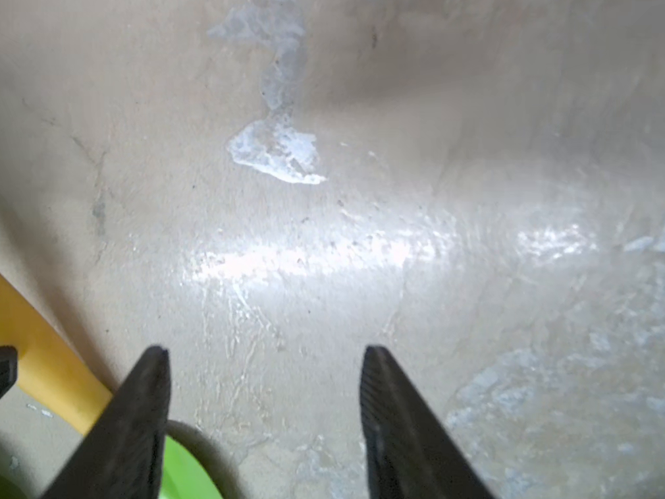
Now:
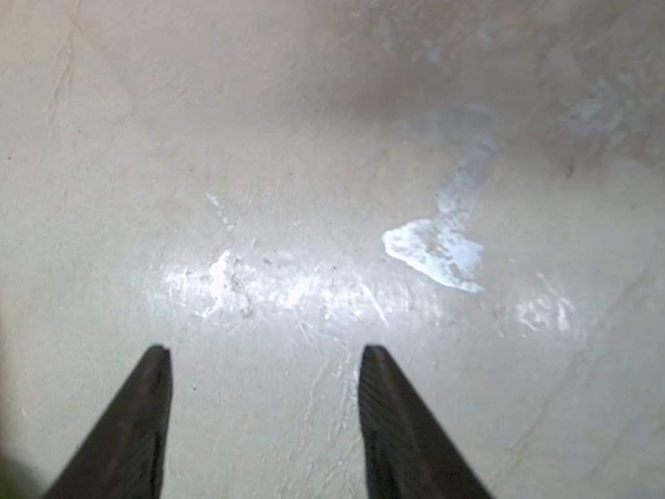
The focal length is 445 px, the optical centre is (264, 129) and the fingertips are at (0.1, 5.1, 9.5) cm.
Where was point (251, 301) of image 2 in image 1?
[133, 236]
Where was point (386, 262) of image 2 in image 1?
[236, 171]
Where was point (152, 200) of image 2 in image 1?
[30, 155]
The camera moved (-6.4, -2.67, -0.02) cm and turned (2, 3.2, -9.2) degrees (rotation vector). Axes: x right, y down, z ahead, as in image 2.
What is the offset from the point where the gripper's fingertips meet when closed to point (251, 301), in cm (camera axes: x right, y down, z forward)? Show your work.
In image 1: (133, 236)
Lens distortion: small
Without the rotation = (133, 236) rotated by (-2, -3.2, 9.2) degrees = (87, 230)
Disparity in x = 87 - 251 = -164 px
Pixels from centre = 87 - 264 = -177 px
Depth = (focal length · move right - pixels from centre · move ahead) / disparity = (445 · (-6.4) - (-177) · (-0.02)) / (-164) = (-2848 - 3.54) / (-164) = -2851.54 / (-164) = 17.4 cm
Right of the camera ≈ -0.5 cm
Down from the camera ≈ 6.3 cm
Offset = (right, down, depth) - fingertips = (-0.5, 6.3, 17.4) - (0.1, 5.1, 9.5) = (-0.6, 1.2, 7.9) cm
If I closed now, would that point be between the fingertips? no
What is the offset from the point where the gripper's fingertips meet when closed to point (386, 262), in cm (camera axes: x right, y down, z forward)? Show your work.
In image 1: (236, 171)
Lens distortion: small
Without the rotation = (236, 171) rotated by (-2, -3.2, 9.2) degrees = (203, 180)
Disparity in x = 203 - 386 = -183 px
Pixels from centre = 203 - 264 = -61 px
Depth = (focal length · move right - pixels from centre · move ahead) / disparity = (445 · (-6.4) - (-61) · (-0.02)) / (-183) = (-2848 - 1.22) / (-183) = -2849.22 / (-183) = 15.6 cm
Right of the camera ≈ 4.3 cm
Down from the camera ≈ 4.4 cm
Offset = (right, down, depth) - fingertips = (4.3, 4.4, 15.6) - (0.1, 5.1, 9.5) = (4.2, -0.7, 6.1) cm
If I closed now, would that point be between the fingertips? no
